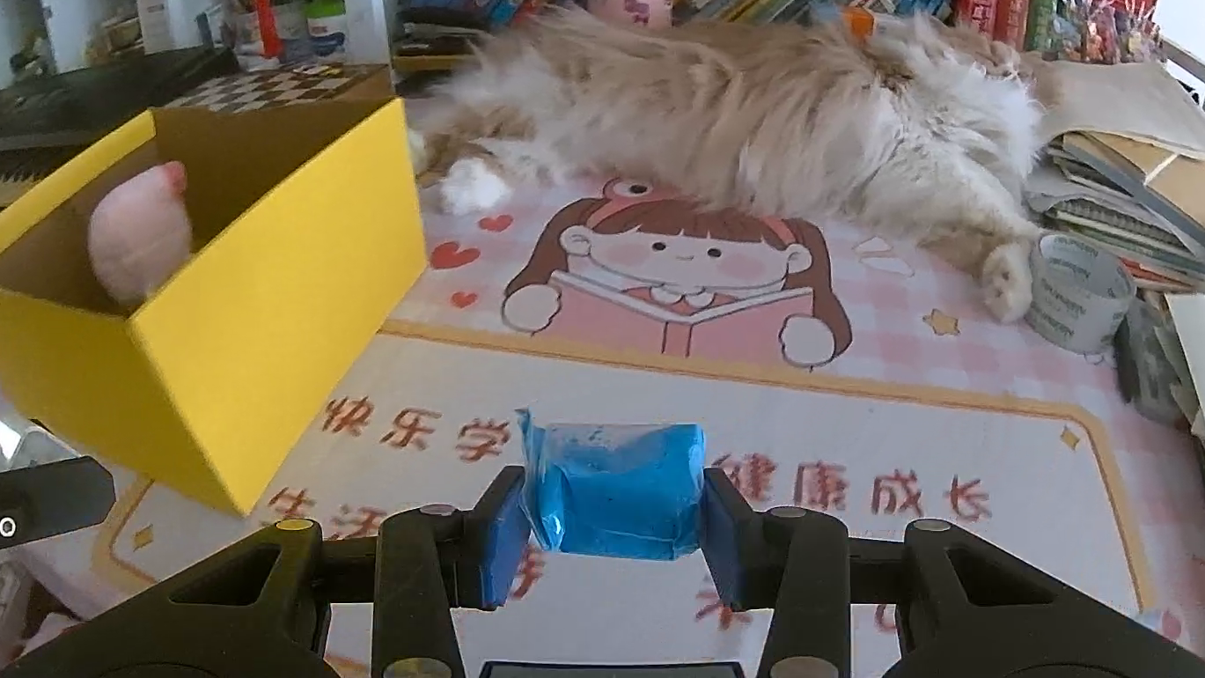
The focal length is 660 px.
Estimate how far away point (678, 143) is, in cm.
45.5
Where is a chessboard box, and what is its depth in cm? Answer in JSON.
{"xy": [299, 80], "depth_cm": 60.8}
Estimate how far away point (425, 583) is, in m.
0.074
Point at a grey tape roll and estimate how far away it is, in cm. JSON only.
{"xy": [1079, 291], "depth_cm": 32.6}
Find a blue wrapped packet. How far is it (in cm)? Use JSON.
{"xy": [617, 490], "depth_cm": 12.3}
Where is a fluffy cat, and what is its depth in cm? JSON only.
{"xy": [740, 119], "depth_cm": 43.5}
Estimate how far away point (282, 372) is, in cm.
27.8
